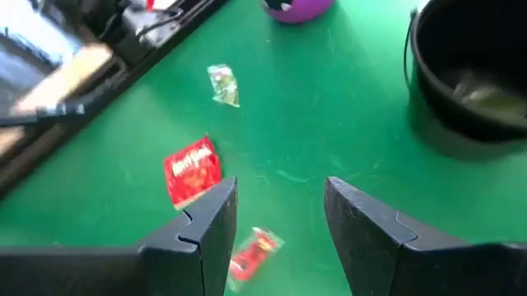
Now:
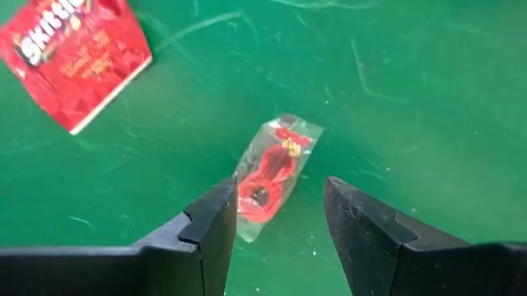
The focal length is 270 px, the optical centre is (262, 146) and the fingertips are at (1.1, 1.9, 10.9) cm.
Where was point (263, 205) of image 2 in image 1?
[244, 267]
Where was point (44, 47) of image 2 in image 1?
[182, 170]
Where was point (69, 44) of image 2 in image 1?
[191, 171]
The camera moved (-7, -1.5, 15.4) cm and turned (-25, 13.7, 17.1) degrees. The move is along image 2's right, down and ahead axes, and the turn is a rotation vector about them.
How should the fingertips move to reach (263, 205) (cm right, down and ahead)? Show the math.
In image 1: (244, 267)
Lens distortion: small
Without the rotation = (244, 267) rotated by (25, -13.7, -17.1) degrees = (199, 154)
Disparity in x = 199 - 263 = -64 px
Pixels from centre = 199 - 262 = -63 px
Depth = (focal length × move right - pixels from centre × move ahead) / disparity = (270 × (-7) - (-63) × 15.4) / (-64) = (-1890 - (-970.2)) / (-64) = -919.8 / (-64) = 14.4 cm
Right of the camera = (x - centre x) × depth / focal length = (263 - 262) × 14.4 / 270 = 0.1 cm
Down from the camera = (y - centre y) × depth / focal length = (205 - 146) × 14.4 / 270 = 3.1 cm
From the fingertips = (right, down, depth) - fingertips = (0.1, 3.1, 14.4) - (1.1, 1.9, 10.9) = (-1.0, 1.2, 3.5) cm
Between the fingers? no
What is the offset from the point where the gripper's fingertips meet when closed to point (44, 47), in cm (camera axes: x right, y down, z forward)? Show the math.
In image 1: (182, 170)
Lens distortion: small
Without the rotation = (182, 170) rotated by (25, -13.7, -17.1) degrees = (93, 83)
Disparity in x = 93 - 44 = 49 px
Pixels from centre = 93 - 262 = -169 px
Depth = (focal length × move right - pixels from centre × move ahead) / disparity = (270 × (-7) - (-169) × 15.4) / 49 = (-1890 - (-2602.6)) / 49 = 712.6 / 49 = 14.5 cm
Right of the camera ≈ -11.9 cm
Down from the camera ≈ -5.4 cm
From the fingertips = (right, down, depth) - fingertips = (-11.9, -5.4, 14.5) - (1.1, 1.9, 10.9) = (-13.0, -7.3, 3.6) cm
Between the fingers? no
